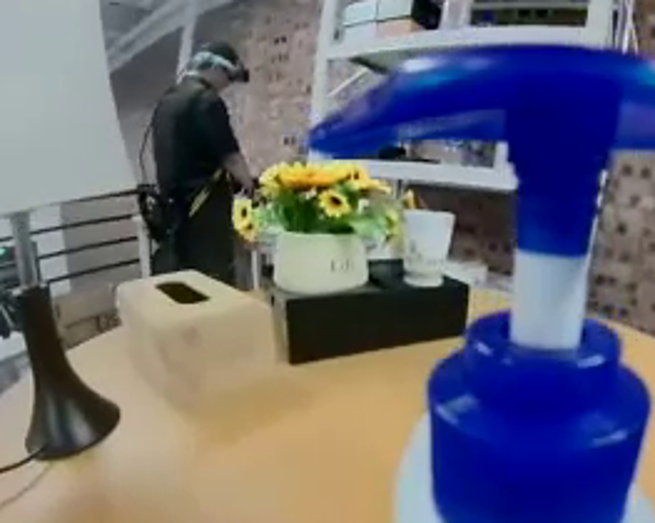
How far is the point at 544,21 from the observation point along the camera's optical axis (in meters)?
1.334

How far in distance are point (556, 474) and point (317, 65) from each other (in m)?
1.552

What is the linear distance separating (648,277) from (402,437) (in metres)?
1.417

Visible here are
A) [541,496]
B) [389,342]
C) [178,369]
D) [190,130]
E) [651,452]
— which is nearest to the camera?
[541,496]

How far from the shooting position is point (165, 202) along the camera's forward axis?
1.713 metres

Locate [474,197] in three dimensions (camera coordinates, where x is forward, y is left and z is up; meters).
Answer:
(1.636, -0.634, 0.308)

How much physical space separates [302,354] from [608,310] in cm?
138.8

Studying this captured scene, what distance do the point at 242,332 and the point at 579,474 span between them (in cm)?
38.7

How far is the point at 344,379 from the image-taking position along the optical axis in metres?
0.409

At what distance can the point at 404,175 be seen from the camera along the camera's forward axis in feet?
3.901

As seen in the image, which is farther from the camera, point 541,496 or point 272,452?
point 272,452

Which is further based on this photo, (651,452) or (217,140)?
(217,140)

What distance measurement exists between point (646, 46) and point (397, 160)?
42.38 inches

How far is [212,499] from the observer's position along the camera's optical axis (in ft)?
0.821

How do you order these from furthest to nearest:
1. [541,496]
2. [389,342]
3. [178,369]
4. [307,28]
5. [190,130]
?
1. [307,28]
2. [190,130]
3. [389,342]
4. [178,369]
5. [541,496]

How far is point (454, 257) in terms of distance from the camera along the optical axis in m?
1.731

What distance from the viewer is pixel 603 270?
4.059 feet

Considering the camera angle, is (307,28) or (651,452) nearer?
(651,452)

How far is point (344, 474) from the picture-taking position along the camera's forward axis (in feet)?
0.859

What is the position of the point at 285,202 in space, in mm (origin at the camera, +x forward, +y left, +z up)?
(523, 55, 75)

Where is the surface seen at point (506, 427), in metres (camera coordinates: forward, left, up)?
(0.053, -0.028, -0.027)

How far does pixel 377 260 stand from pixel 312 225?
16.2 cm

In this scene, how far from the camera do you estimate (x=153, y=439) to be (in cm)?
32.7
